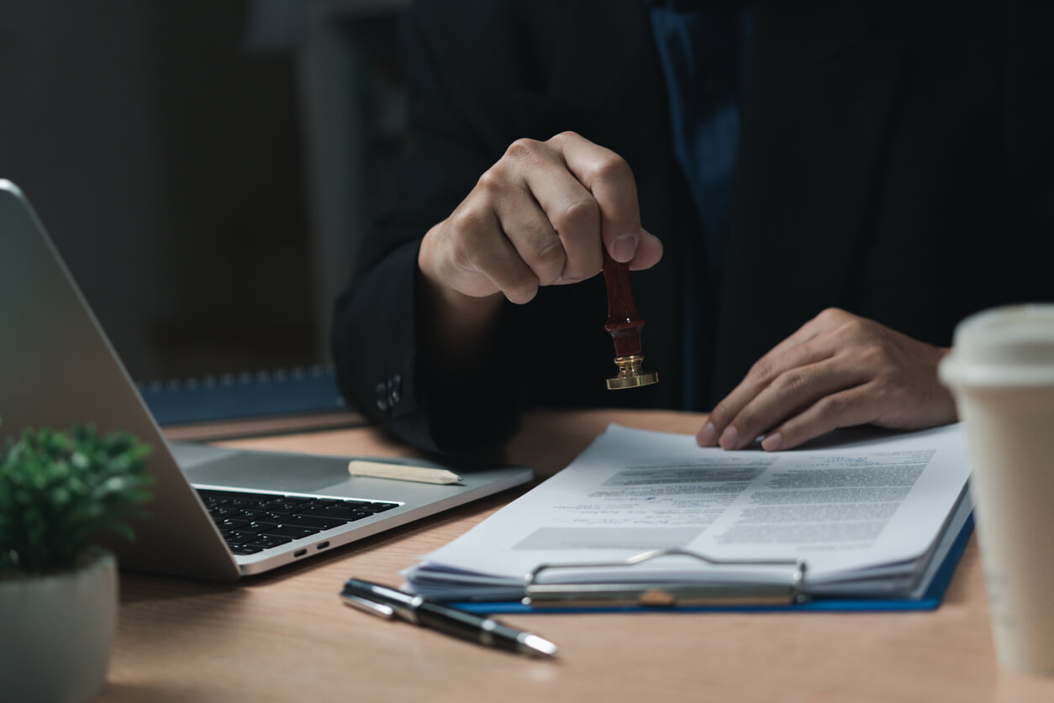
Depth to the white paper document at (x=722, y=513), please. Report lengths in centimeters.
63.8 cm
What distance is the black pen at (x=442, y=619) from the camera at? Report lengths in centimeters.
56.5 cm
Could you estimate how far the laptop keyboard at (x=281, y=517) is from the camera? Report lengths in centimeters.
69.1 cm
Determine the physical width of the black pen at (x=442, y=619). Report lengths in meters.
0.010 m
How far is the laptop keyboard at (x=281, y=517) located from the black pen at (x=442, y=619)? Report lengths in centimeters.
15.3 cm
